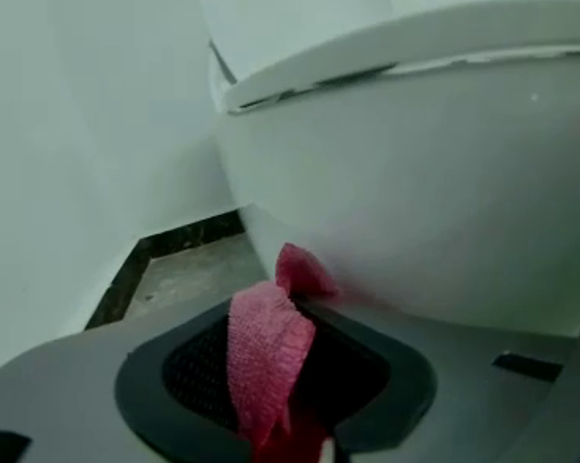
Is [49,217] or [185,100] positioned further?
[185,100]

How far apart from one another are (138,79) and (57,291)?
0.619m

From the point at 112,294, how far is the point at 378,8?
0.926m

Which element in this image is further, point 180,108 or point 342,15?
point 180,108

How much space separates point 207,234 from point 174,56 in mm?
594

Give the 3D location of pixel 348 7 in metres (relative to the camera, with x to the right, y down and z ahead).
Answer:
(0.123, -0.414, 0.322)

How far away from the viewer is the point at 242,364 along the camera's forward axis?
0.281ft

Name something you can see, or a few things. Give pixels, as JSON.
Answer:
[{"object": "pink cloth", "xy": [271, 354]}, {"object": "toilet bowl", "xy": [481, 168]}]

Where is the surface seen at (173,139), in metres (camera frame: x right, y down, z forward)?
(-0.363, -0.273, 0.645)

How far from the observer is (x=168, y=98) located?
0.586m

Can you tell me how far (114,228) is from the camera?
26.49 inches

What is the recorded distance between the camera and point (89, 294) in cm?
48.7

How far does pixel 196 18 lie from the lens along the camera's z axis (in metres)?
0.492

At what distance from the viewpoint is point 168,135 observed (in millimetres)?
636

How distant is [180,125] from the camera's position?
0.631 meters

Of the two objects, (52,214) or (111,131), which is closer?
(52,214)

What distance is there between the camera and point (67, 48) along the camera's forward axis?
420mm

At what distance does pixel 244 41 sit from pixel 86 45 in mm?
628
